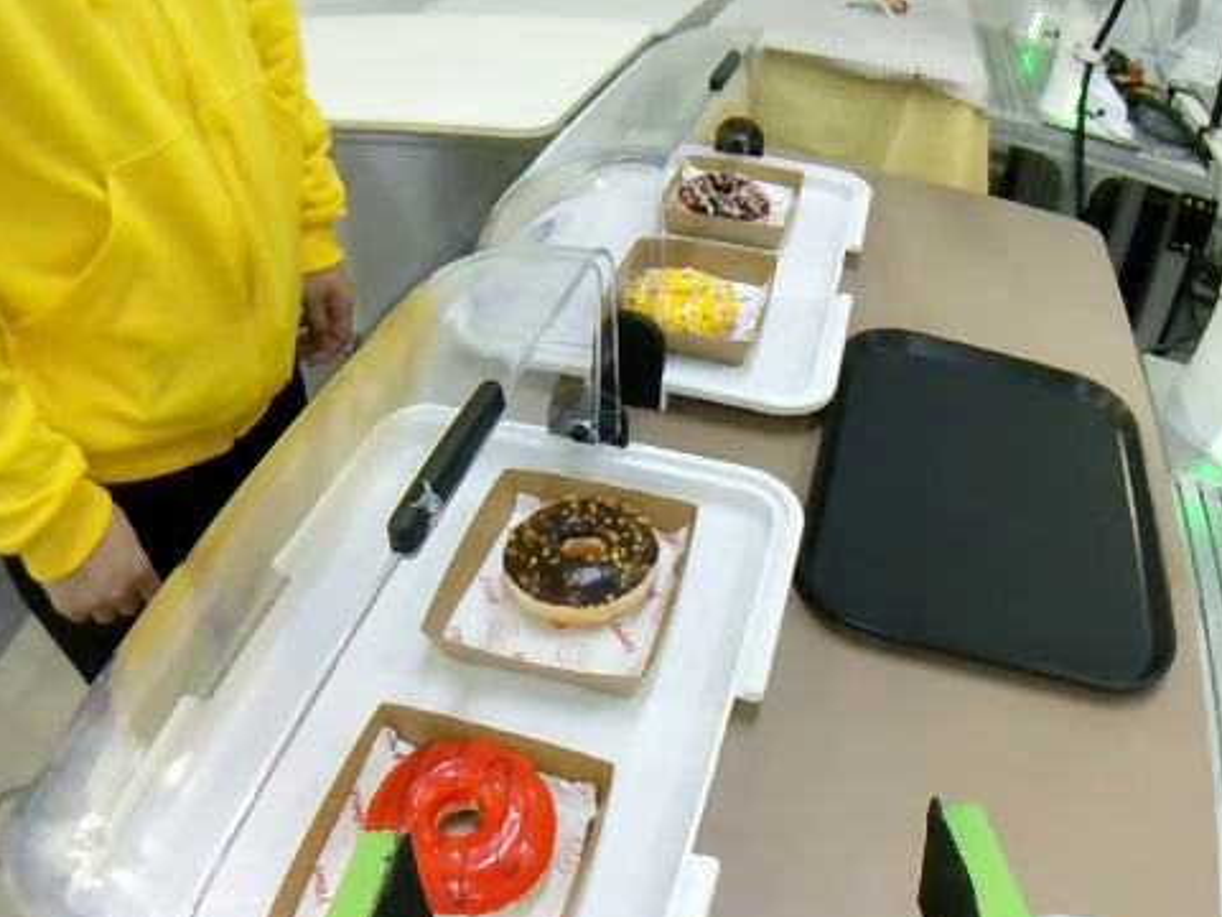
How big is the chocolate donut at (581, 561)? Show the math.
Actual size ~ 9.3 cm
Edge pixels: (502, 560), (658, 560)
Size in the image = 658 - 502 = 156 px
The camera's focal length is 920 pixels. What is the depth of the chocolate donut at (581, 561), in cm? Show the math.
Depth = focal length * actual size / size in the image = 920 * 9.3 / 156 = 54.8 cm
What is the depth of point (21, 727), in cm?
154.4
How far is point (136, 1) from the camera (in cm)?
41.4
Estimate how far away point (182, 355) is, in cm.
56.3
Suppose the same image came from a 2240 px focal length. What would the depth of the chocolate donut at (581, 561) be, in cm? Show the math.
Depth = focal length * actual size / size in the image = 2240 * 9.3 / 156 = 133.5 cm
